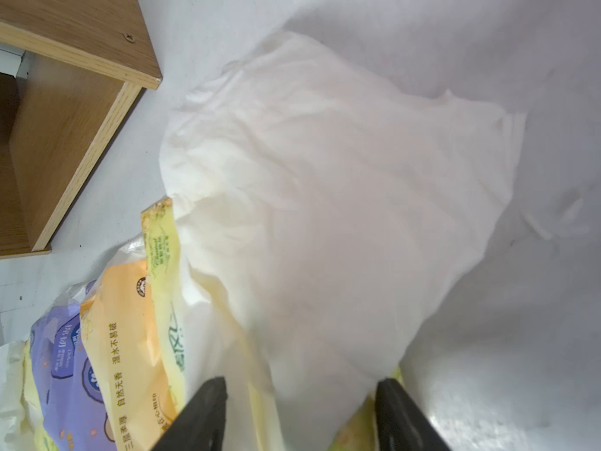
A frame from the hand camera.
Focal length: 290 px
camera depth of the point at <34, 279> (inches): 17.6
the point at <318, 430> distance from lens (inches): 3.4
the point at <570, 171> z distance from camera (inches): 3.4
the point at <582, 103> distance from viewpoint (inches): 3.3
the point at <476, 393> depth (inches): 4.0
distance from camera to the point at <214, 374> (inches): 3.6
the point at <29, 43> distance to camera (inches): 6.1
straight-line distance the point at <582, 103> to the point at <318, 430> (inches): 4.6
